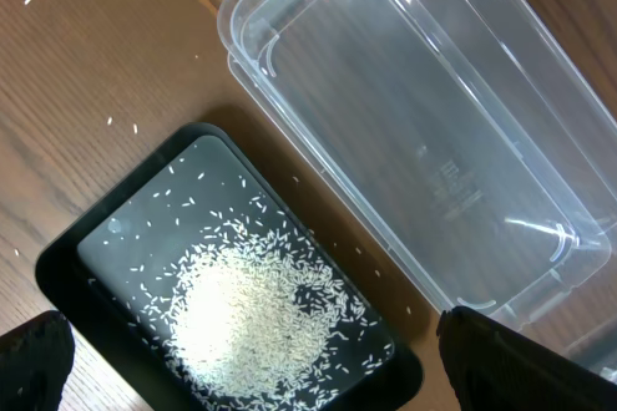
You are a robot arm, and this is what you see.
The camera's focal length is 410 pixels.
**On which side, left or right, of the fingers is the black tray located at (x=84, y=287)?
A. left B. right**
A

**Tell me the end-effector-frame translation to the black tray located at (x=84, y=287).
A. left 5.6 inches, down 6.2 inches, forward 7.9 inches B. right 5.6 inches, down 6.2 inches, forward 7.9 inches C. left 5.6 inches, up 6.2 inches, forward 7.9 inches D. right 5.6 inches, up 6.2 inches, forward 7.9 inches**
A

